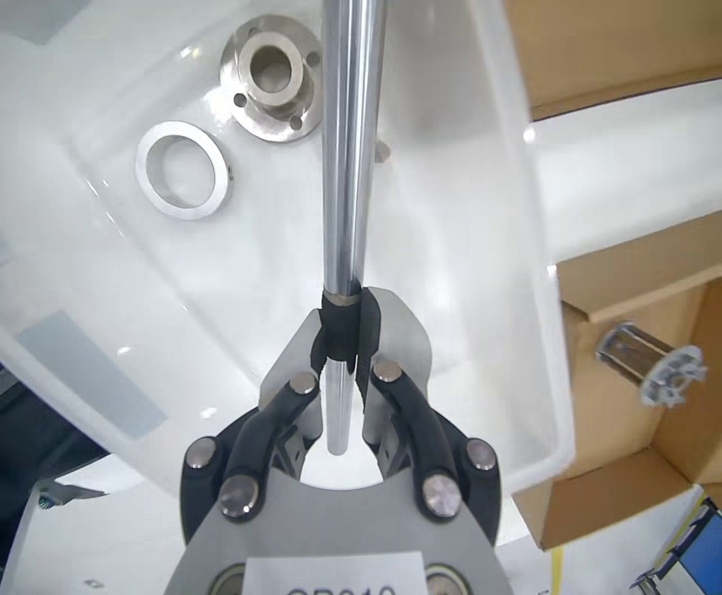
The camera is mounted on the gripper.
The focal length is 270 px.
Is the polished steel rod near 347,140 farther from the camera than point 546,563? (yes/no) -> No.
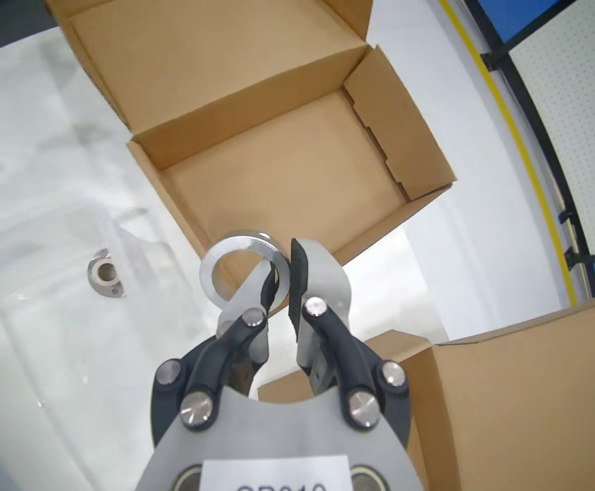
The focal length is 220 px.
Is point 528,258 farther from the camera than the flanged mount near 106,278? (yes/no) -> Yes.
